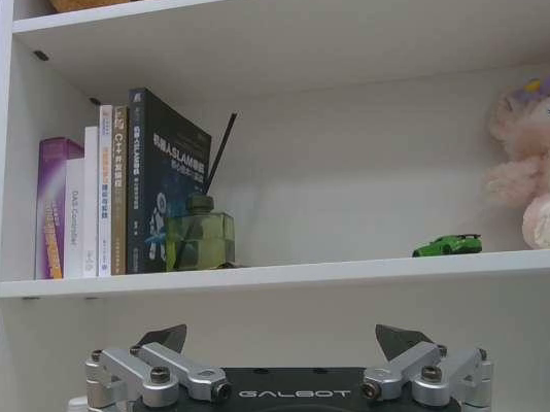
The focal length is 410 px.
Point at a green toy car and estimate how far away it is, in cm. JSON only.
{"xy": [463, 243], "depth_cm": 41.7}
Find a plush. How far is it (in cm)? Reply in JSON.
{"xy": [540, 121], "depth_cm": 54.7}
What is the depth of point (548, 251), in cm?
38.8
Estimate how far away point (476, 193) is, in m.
0.63
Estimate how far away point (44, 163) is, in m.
0.56
